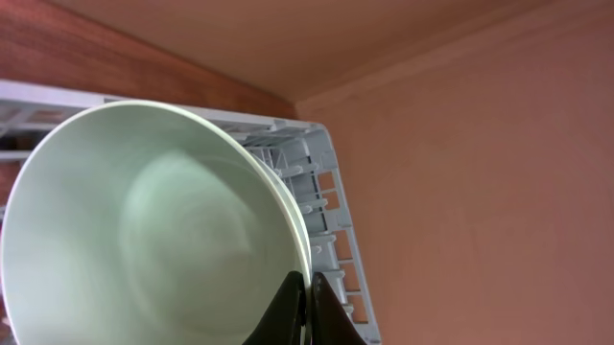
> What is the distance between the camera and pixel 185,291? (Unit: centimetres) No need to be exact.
15 cm.
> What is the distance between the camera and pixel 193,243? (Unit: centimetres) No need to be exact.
15 cm.
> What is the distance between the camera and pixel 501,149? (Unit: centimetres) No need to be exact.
45 cm.
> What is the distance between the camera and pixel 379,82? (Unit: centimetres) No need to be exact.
53 cm.
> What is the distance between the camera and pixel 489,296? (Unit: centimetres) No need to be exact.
46 cm.
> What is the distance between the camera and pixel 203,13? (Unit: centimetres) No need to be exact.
32 cm.
